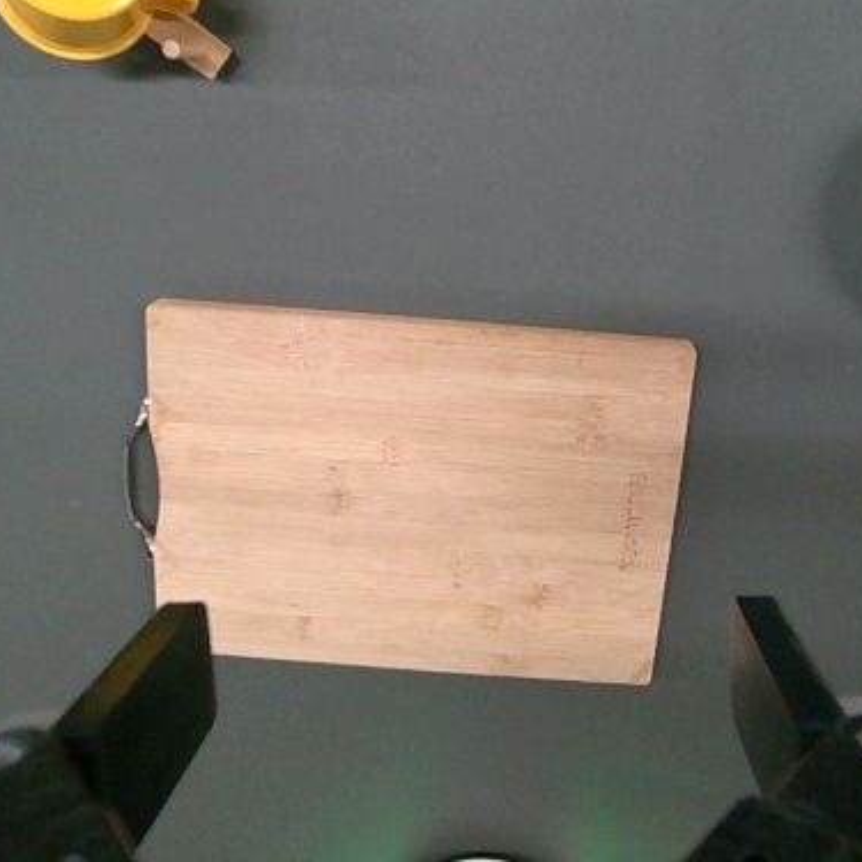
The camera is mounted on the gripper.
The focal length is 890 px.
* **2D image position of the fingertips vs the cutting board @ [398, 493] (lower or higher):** lower
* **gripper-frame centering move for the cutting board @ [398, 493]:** left by 7.3 cm, down by 8.0 cm
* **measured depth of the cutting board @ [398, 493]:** 55.8 cm
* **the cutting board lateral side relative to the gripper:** left
